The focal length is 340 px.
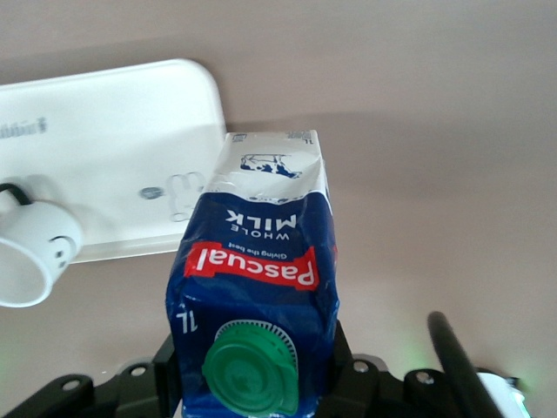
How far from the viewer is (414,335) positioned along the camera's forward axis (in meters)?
0.542

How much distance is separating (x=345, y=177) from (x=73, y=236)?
33.2 centimetres

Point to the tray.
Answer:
[104, 121]

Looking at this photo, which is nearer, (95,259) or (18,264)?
(18,264)

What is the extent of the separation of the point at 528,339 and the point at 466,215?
29.7 cm

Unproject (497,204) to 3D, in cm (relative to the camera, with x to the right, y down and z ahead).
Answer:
(27.4, -0.8, 42.3)

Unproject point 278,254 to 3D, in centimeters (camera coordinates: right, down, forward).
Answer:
(-0.1, 2.0, 15.0)

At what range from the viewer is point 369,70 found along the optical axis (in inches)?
13.42

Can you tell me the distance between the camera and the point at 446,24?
1.056 ft

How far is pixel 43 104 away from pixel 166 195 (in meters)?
0.154

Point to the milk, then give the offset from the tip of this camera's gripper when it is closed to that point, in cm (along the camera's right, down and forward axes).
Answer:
(256, 286), offset (0.1, -3.0, -3.1)

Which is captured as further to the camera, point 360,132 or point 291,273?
point 360,132

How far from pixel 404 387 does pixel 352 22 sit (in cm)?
32.0

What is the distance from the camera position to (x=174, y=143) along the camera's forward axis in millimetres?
369

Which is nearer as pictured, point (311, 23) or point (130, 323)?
point (311, 23)

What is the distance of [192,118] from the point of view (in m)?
0.356

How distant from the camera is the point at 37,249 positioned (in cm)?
34.2

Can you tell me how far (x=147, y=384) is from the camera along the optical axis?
105mm

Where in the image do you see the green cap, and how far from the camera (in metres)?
(251, 367), 0.119 metres

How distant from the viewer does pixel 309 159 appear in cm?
23.3
